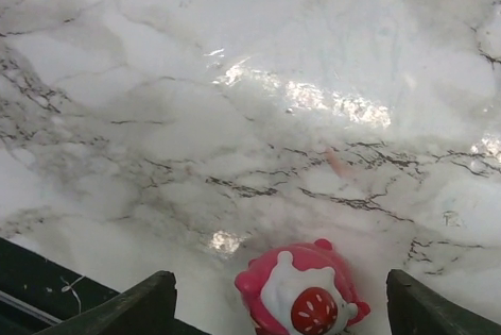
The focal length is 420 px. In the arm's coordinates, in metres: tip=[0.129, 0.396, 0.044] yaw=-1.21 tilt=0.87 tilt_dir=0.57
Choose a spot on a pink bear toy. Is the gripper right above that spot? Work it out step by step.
Pink bear toy: pixel (297, 289)
Going straight down, the gripper lands at: (279, 282)
Gap right in the picture ≈ 0.014 m
Gap up in the picture ≈ 0.002 m
Picture right, in the arm's axes = (cos(yaw), sin(yaw)) = (cos(-1.21), sin(-1.21)) = (0.353, -0.936)
Picture up, in the arm's axes = (-sin(yaw), cos(yaw)) = (0.936, 0.353)
Move = gap right × picture right + gap up × picture up = 0.014 × (0.353, -0.936) + 0.002 × (0.936, 0.353) = (0.007, -0.012) m
New position = tip + move = (0.129, 0.396) + (0.007, -0.012) = (0.136, 0.384) m
Length of the move = √(0.007² + (-0.012)²) = 0.014 m
Lined up (within 0.02 m)? 0.014 < 0.02, so yes
